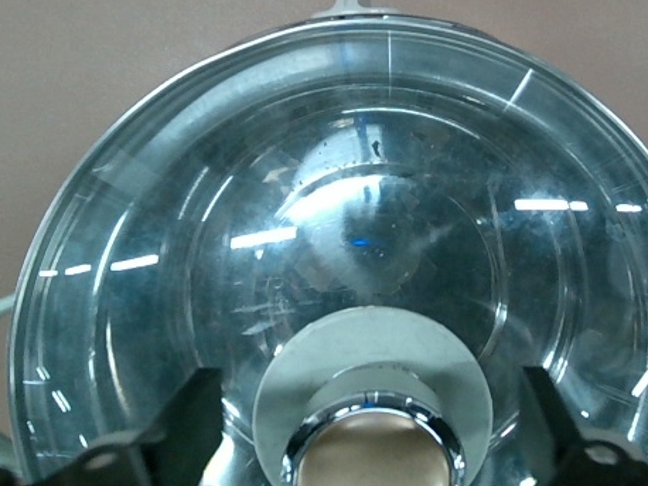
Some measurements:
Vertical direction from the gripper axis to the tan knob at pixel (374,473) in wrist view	Down
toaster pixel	No toaster visible
